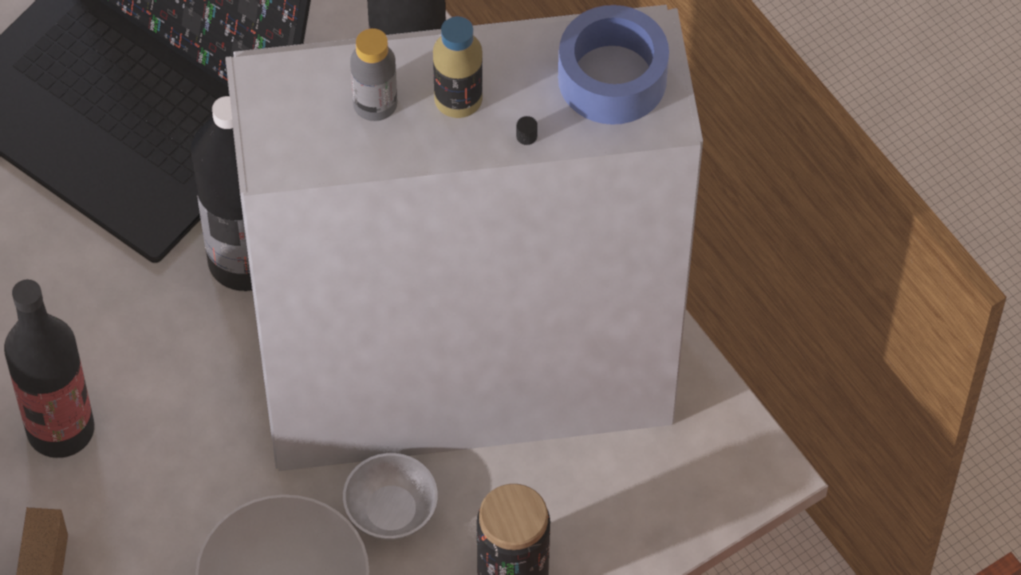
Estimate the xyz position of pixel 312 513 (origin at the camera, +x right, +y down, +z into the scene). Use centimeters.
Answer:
(-21.3, 24.3, 352.3)

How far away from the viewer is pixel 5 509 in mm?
3570

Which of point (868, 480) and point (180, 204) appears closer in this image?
point (180, 204)

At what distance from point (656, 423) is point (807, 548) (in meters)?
0.674

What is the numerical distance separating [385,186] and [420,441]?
0.535 metres

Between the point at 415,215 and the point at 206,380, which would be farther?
the point at 206,380

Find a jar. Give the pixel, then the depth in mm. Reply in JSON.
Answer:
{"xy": [513, 533], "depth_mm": 3391}

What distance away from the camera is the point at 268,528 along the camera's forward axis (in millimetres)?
3533

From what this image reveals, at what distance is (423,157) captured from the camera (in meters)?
3.115

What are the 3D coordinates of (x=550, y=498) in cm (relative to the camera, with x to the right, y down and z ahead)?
(4.4, 23.0, 357.9)

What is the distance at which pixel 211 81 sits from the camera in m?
3.833

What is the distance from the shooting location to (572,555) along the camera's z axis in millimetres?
3545

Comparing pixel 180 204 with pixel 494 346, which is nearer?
pixel 494 346

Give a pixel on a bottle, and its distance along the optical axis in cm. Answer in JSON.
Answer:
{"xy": [373, 76], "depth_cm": 307.1}

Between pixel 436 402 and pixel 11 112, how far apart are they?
26.44 inches

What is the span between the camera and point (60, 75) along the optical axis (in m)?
3.835

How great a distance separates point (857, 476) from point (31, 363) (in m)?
1.112

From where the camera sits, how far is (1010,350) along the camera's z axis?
14.342 ft

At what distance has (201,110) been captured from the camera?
150.06 inches
